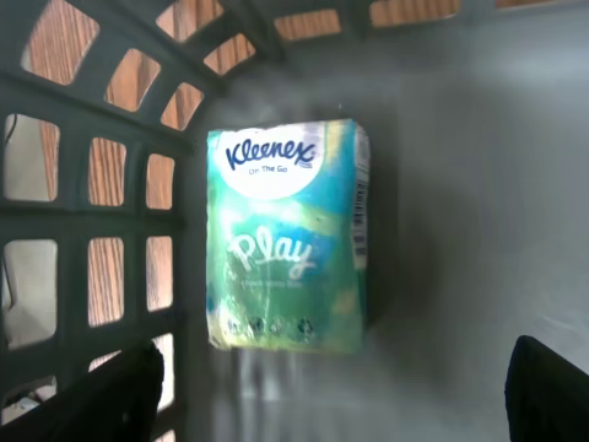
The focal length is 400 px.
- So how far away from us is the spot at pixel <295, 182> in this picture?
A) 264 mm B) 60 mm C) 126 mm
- C) 126 mm
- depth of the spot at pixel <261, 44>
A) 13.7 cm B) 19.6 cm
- A) 13.7 cm
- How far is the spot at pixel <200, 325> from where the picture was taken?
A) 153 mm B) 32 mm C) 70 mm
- A) 153 mm
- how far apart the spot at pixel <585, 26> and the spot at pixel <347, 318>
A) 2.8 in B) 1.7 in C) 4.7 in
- C) 4.7 in
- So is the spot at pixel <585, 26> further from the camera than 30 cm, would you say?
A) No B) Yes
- A) No
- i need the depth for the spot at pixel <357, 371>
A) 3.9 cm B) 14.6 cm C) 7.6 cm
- B) 14.6 cm
